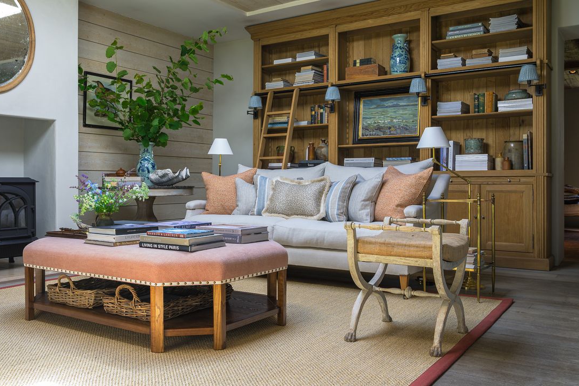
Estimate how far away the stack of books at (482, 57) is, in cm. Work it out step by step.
Edges: (465, 61), (494, 58)
Real size ≈ 27.4 cm
Size in the image = √((494 - 465)² + (61 - 58)²) = 29 px
Focal length ≈ 520 px
Depth = focal length × real size / size in the image = 520 × 27.4 / 29 = 491.3 cm
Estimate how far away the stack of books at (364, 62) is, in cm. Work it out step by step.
Edges: (352, 63), (376, 60)
Real size ≈ 24.6 cm
Size in the image = √((376 - 352)² + (63 - 60)²) = 24 px
Depth = focal length × real size / size in the image = 520 × 24.6 / 24 = 533.0 cm
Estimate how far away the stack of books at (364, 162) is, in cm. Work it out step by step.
Edges: (343, 162), (382, 162)
Real size ≈ 39.9 cm
Size in the image = 382 - 343 = 39 px
Depth = focal length × real size / size in the image = 520 × 39.9 / 39 = 532.0 cm
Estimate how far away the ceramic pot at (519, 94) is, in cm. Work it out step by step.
Edges: (503, 97), (531, 95)
Real size ≈ 25.0 cm
Size in the image = √((531 - 503)² + (97 - 95)²) = 28 px
Depth = focal length × real size / size in the image = 520 × 25.0 / 28 = 464.3 cm
